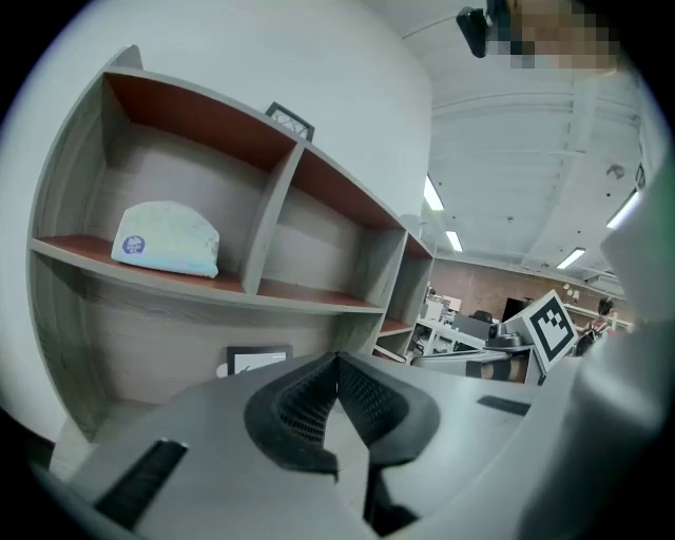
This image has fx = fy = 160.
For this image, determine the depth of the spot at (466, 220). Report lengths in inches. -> 102.9 in.
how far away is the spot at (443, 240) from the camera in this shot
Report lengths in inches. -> 143.3 in.
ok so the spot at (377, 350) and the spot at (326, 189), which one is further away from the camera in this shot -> The spot at (377, 350).
